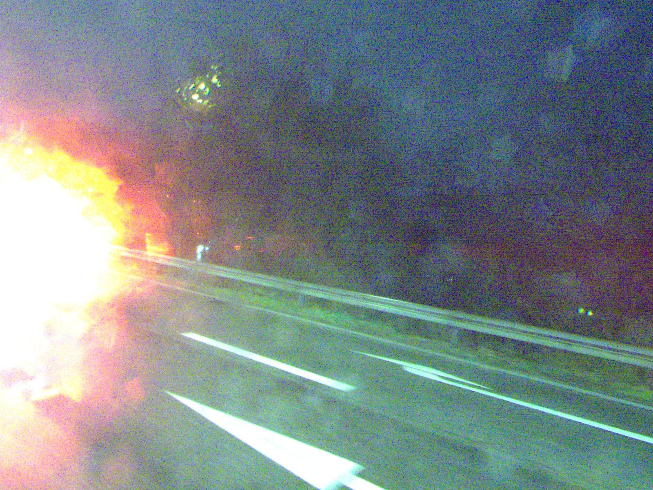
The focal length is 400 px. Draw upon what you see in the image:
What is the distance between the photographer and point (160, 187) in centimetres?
1928

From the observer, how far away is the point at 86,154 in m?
38.9

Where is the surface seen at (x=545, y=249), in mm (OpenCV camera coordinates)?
(8897, 185, 16088)

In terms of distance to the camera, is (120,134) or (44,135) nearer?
(44,135)

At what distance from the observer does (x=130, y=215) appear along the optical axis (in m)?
21.7

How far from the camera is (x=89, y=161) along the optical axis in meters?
38.3

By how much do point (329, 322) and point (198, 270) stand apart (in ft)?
17.0

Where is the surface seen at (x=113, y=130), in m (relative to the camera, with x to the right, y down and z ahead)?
(-20.72, -10.76, 40.26)

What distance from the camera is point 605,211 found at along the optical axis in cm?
1356

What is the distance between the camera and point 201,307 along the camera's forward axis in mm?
9122

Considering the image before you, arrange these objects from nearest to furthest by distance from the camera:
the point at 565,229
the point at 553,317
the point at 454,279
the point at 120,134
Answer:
the point at 553,317 < the point at 565,229 < the point at 454,279 < the point at 120,134

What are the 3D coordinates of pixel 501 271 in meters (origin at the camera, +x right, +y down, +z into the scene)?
(5.98, 0.87, 13.55)

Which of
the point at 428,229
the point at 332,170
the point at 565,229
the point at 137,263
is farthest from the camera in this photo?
the point at 428,229

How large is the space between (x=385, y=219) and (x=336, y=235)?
2199 millimetres

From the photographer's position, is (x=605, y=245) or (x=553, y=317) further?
(x=605, y=245)

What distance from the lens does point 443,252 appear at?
85.8 feet

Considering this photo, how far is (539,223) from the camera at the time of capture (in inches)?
473

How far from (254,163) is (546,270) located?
40.5 ft

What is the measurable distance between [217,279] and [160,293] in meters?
3.76

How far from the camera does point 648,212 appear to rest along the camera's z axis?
47.0ft

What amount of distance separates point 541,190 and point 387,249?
5930 mm

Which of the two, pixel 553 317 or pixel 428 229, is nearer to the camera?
pixel 553 317

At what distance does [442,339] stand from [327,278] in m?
5.10
